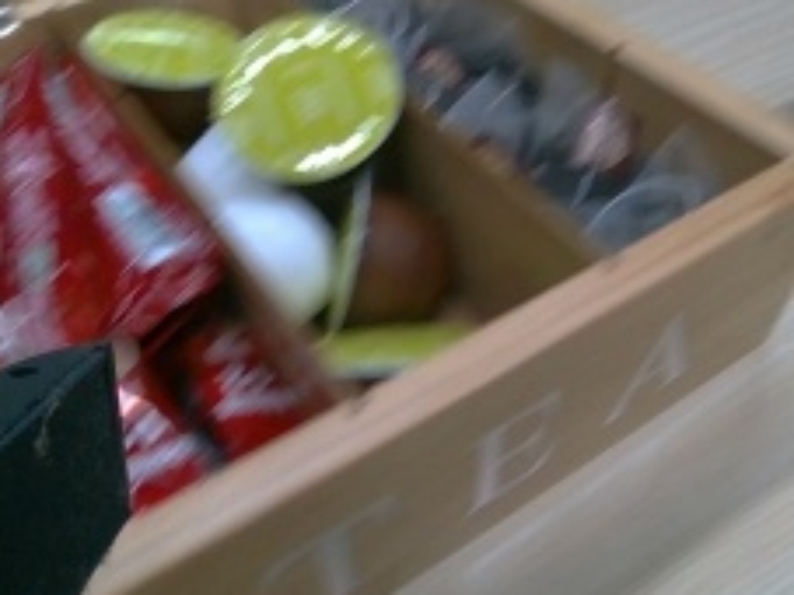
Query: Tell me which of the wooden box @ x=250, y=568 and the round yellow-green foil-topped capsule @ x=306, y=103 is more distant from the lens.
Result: the round yellow-green foil-topped capsule
